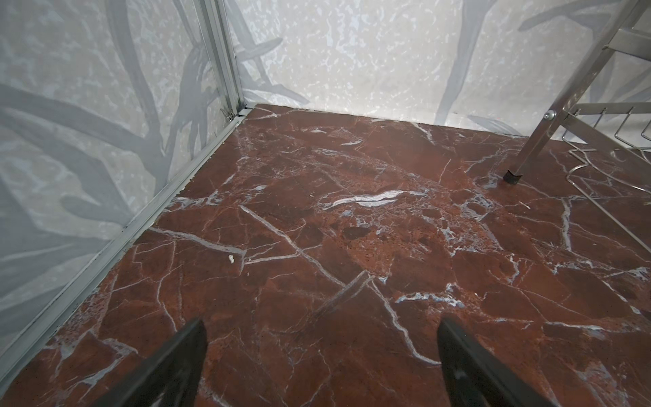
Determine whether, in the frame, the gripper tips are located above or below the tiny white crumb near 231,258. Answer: Below
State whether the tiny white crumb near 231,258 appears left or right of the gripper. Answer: Left
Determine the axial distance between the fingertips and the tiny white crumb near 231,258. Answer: 10.7 centimetres
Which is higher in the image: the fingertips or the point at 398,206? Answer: The point at 398,206
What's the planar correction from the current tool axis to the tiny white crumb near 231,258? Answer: Left by 8.4 centimetres, down by 5.0 centimetres
